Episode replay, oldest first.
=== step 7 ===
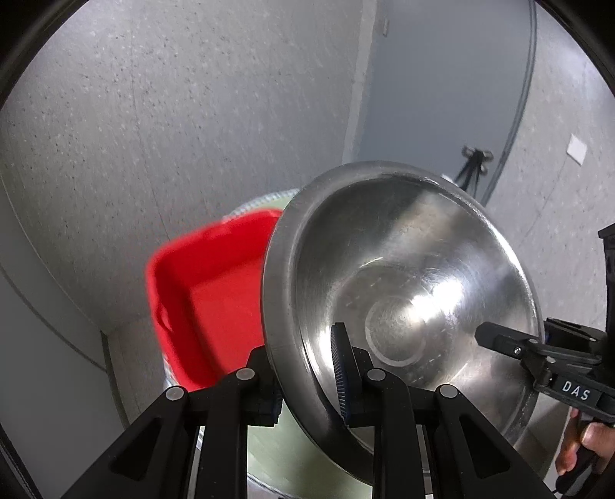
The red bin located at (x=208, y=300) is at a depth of 382 mm.
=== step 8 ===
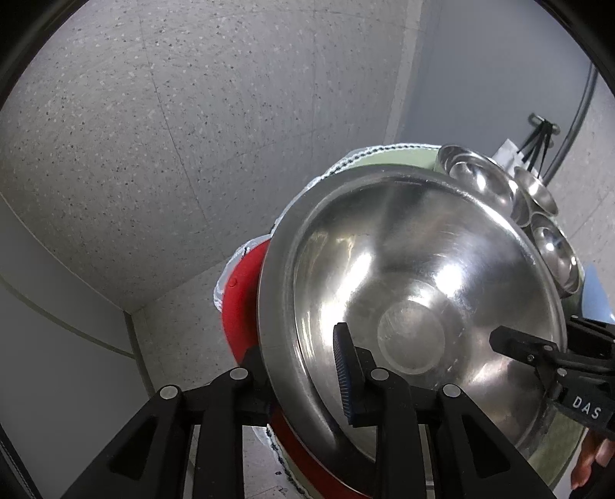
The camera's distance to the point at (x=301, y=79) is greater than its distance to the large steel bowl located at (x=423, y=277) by 489 mm.
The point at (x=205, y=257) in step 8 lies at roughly 1119 mm from the camera.
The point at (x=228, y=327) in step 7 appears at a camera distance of 354 mm.
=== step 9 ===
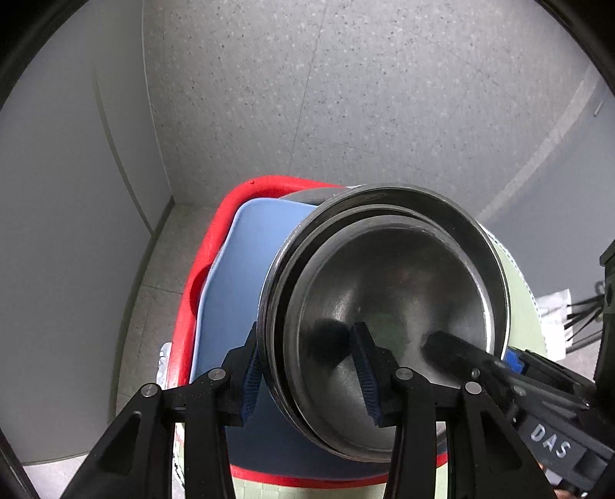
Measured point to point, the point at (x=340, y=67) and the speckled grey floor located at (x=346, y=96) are 125 mm apart.
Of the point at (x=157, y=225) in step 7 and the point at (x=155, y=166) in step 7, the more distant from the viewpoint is the point at (x=157, y=225) in step 7.
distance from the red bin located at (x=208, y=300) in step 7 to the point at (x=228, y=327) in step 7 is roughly 66 mm
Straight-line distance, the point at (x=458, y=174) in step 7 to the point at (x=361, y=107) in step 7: 673 mm.
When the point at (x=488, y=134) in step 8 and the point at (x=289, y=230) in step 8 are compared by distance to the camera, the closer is the point at (x=289, y=230) in step 8.
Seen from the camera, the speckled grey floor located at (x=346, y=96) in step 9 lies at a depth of 679 mm.
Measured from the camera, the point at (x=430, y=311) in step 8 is 187 mm away.
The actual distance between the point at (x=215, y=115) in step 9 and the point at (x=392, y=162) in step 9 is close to 806 mm.
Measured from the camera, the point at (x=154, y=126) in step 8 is 516 mm away.
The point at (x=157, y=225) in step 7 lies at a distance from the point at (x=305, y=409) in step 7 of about 1133 mm.
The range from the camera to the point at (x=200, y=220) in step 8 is 927 mm.
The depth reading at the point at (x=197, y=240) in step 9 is 1167 mm.
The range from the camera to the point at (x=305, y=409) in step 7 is 74 mm.
